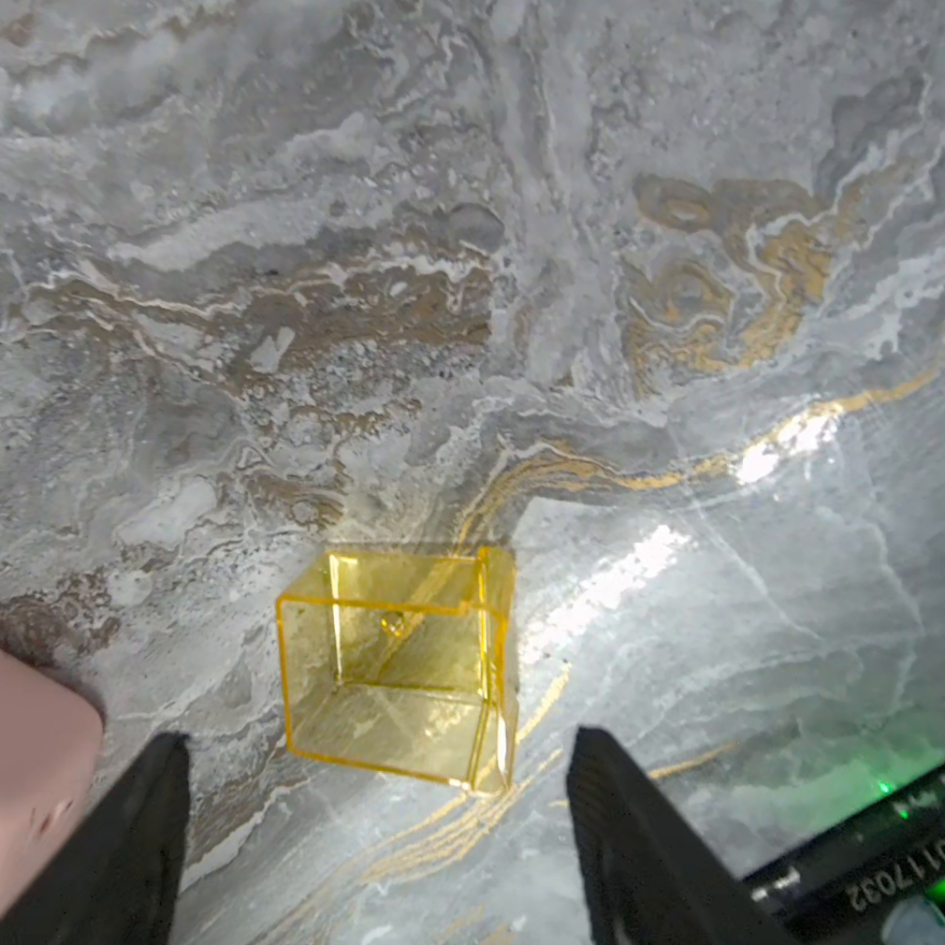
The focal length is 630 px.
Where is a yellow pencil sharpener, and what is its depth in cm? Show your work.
Pixel: (391, 627)
Opposite edges: (283, 670), (507, 670)
Size in pixels = 507 − 283 = 224 px
Physical size ≈ 7.1 cm
Distance from the camera = focal length × physical size / size in pixels = 630 × 7.1 / 224 = 20.0 cm
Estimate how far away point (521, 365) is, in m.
0.169
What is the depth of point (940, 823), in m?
0.161
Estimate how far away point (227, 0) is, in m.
0.172
